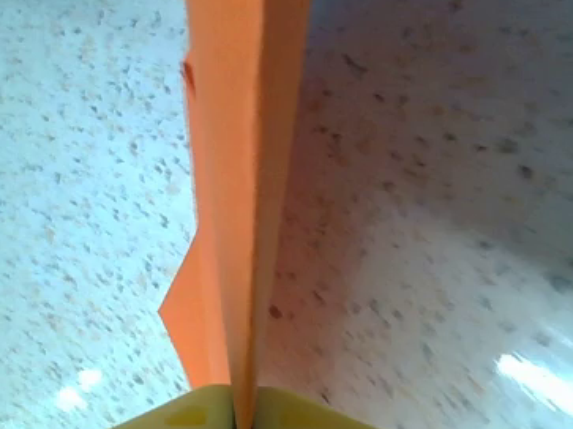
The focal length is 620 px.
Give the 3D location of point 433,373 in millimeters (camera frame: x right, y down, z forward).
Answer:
(31, 34, 137)

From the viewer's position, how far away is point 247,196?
0.266 ft

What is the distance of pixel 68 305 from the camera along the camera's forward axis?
228mm

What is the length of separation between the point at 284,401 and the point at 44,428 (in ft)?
0.690

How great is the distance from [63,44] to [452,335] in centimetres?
15.5

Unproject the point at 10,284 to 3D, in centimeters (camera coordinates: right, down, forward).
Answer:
(-11.8, 3.0, 25.6)

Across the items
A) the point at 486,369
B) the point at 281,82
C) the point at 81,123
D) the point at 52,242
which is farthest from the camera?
the point at 52,242

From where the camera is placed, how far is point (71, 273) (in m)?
0.223

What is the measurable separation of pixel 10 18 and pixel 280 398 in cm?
19.8

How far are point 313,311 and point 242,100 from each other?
87 millimetres

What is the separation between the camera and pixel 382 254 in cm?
14.0

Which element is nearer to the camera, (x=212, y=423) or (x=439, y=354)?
(x=212, y=423)

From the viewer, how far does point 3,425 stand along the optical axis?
28.2 cm

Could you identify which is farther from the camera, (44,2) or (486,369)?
(44,2)

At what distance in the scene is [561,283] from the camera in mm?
118

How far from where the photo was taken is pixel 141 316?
7.88 inches

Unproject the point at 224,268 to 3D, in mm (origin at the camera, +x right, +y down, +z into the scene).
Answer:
(-9, 8, 89)

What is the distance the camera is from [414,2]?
0.125m

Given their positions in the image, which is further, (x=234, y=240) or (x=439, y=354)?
(x=439, y=354)

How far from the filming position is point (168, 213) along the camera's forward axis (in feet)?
0.601

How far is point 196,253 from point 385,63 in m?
0.078

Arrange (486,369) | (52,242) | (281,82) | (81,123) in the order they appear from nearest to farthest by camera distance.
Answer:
(281,82), (486,369), (81,123), (52,242)

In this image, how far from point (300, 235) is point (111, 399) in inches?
4.43
